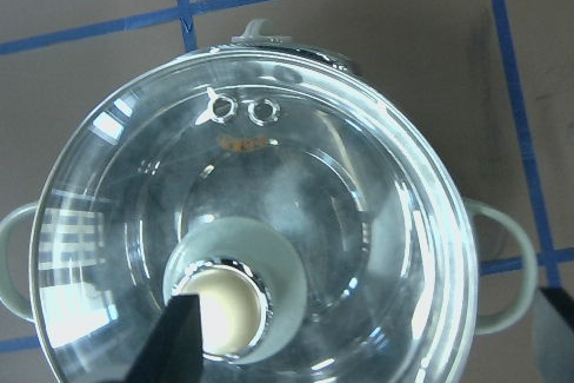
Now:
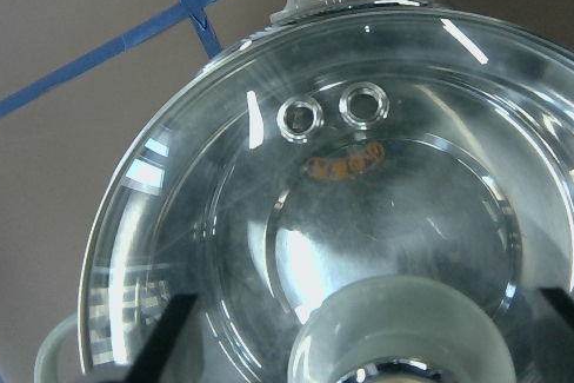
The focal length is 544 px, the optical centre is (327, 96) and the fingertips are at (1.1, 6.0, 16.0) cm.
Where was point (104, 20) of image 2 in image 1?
[114, 3]
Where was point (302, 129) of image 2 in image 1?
[222, 114]
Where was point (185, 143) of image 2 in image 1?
[146, 105]
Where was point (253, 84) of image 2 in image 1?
[202, 78]
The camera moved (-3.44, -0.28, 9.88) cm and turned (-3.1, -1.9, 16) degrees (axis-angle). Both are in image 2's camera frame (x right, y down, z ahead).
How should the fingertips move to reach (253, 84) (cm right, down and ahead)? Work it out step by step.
Same point in image 1: (202, 78)
Lens distortion: small
Without the rotation = (202, 78) rotated by (3.1, 1.9, -16) degrees = (216, 82)
Disparity in x = 216 - 253 = -37 px
Pixels from centre = 216 - 327 = -111 px
Depth = (focal length × move right - pixels from centre × move ahead) / disparity = (544 × (-3.44) - (-111) × 9.88) / (-37) = (-1871.36 - (-1096.68)) / (-37) = -774.68 / (-37) = 20.9 cm
Right of the camera = (x - centre x) × depth / focal length = (253 - 327) × 20.9 / 544 = -2.8 cm
Down from the camera = (y - centre y) × depth / focal length = (84 - 96) × 20.9 / 544 = -0.5 cm
Offset = (right, down, depth) - fingertips = (-2.8, -0.5, 20.9) - (1.1, 6.0, 16.0) = (-3.9, -6.5, 4.9) cm
Between the fingers? no
